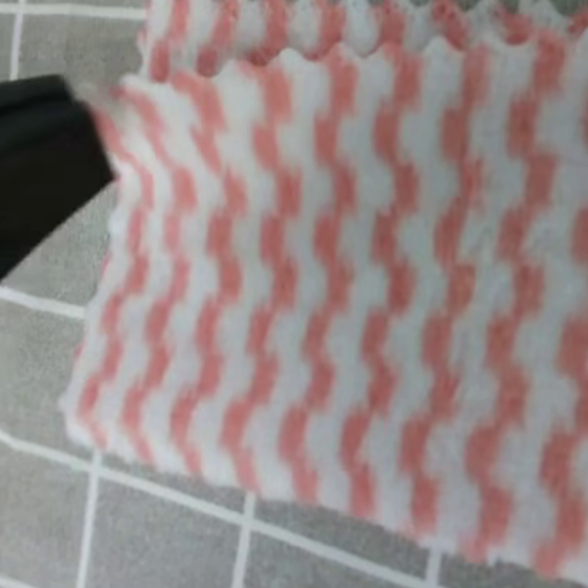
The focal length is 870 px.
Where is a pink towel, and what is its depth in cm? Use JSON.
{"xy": [433, 244], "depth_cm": 17.7}
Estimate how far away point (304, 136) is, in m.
0.189
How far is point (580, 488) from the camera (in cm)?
15.9
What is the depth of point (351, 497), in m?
0.180
